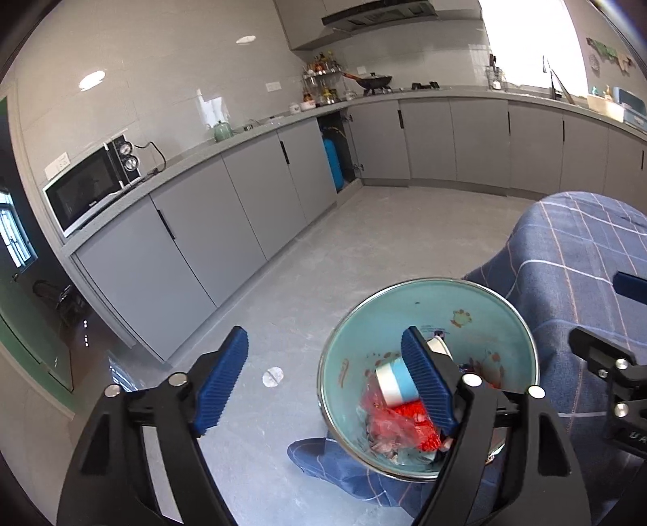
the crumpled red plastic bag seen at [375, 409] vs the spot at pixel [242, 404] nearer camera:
The crumpled red plastic bag seen at [375, 409].
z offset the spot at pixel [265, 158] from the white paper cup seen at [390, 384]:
0.978 m.
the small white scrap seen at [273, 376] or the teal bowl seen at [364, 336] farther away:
The small white scrap.
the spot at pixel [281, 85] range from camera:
1.816 m.
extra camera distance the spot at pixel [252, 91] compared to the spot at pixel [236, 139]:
0.572 m.
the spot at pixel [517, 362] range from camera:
0.188 m.
